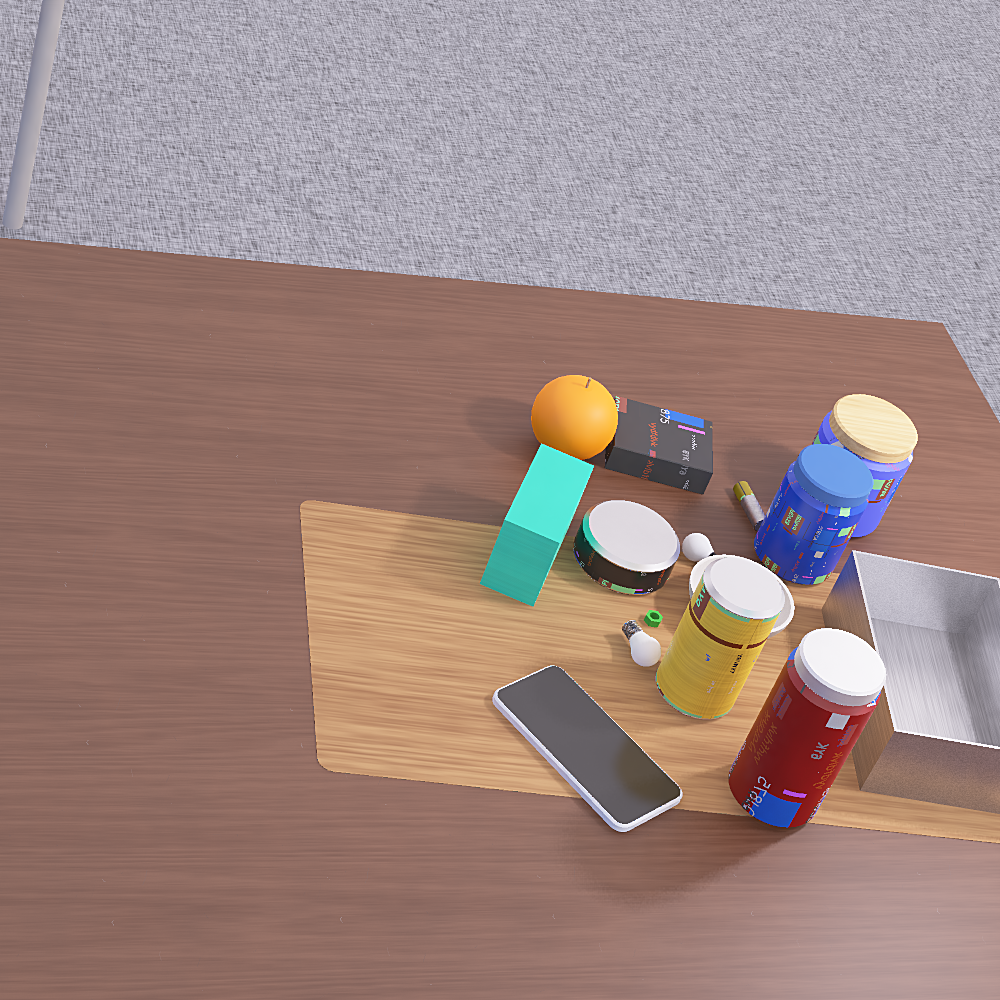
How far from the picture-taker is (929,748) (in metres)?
1.792

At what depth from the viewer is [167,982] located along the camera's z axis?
150.2 cm

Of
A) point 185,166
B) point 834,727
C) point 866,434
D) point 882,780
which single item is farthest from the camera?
point 185,166

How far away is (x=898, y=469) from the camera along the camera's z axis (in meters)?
2.010

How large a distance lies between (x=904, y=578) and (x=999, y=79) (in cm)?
271.3

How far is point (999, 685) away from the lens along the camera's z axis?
6.285ft

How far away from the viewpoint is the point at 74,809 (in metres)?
1.586

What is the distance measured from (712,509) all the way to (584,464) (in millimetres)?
175

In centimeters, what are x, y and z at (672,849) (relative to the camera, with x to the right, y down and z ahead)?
(12.8, 25.8, 171.8)

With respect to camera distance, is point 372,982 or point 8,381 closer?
point 372,982

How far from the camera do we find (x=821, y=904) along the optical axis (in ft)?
5.641

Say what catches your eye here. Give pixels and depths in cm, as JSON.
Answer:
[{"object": "battery", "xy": [749, 504], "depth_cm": 203.5}, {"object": "bulb", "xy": [697, 547], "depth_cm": 195.7}]

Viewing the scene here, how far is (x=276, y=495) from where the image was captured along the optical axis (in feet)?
6.183

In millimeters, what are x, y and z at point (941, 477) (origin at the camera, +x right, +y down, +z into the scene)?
(412, -21, 2170)

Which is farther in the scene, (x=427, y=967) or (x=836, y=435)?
(x=836, y=435)

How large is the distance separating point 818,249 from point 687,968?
2309 millimetres

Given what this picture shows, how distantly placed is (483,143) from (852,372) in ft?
5.213

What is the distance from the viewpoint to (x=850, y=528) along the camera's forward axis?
1953 millimetres
